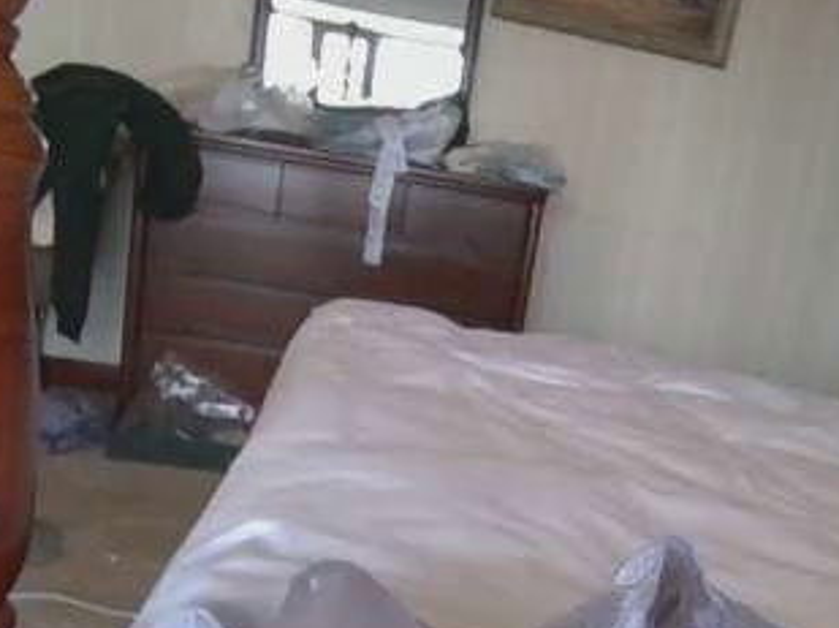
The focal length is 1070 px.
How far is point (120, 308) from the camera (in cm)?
332.5
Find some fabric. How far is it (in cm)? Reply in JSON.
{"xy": [484, 468], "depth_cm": 84.3}
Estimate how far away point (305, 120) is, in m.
3.120
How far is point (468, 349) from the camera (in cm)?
155.0
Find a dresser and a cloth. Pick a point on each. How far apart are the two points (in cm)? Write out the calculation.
Dresser: at (226, 278), depth ≈ 311.9 cm
Cloth: at (85, 101), depth ≈ 267.5 cm
Difference across the image ≈ 43.7 cm
Depth difference = 311.9 - 267.5 = 44.4 cm
Distance = √(difference across the image² + depth difference²) = √(43.7² + 44.4²) = 62.3 cm
